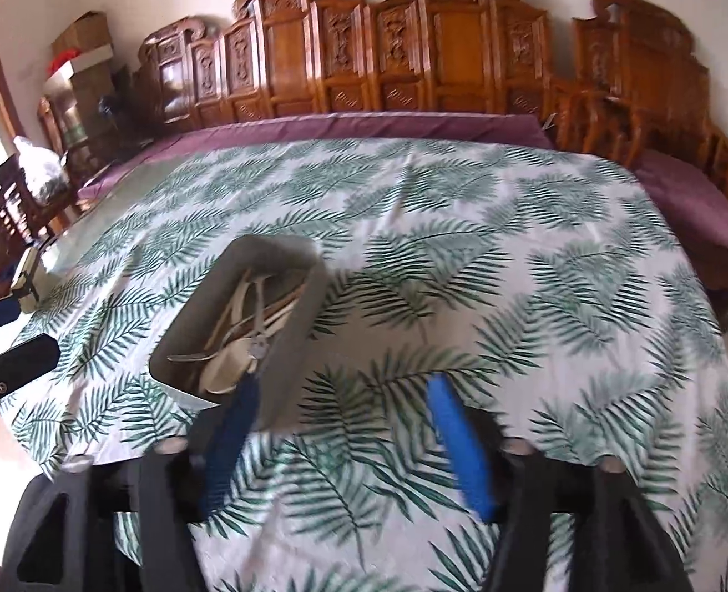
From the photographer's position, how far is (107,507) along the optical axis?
0.057 m

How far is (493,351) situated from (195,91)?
1.792m

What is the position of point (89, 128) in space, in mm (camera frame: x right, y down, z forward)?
(-1504, -933, 1258)

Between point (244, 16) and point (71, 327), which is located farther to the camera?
point (244, 16)

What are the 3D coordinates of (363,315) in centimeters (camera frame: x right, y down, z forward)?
(0.0, 2.1, 35.8)

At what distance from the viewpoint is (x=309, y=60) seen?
1164 mm

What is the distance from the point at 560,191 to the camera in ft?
1.628

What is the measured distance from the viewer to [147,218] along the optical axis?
590 mm

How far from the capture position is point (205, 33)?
1.162 meters

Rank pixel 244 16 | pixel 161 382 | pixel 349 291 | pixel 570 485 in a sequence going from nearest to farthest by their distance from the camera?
1. pixel 570 485
2. pixel 161 382
3. pixel 349 291
4. pixel 244 16

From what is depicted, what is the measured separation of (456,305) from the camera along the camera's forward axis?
354 mm

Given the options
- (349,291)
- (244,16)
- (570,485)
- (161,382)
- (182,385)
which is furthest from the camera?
(244,16)

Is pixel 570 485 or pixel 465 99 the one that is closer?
pixel 570 485

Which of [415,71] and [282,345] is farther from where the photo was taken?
[415,71]

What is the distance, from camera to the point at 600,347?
0.292m

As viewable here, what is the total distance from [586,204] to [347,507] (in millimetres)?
551

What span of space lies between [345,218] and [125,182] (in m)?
0.784

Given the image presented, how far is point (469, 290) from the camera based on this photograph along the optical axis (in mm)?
367

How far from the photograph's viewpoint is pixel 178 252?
0.485m

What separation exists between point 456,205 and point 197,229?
0.424 m

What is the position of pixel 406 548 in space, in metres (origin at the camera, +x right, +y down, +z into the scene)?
(0.034, 0.183, 0.198)

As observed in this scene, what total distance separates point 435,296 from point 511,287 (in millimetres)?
90

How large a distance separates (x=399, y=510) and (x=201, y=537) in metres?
0.164
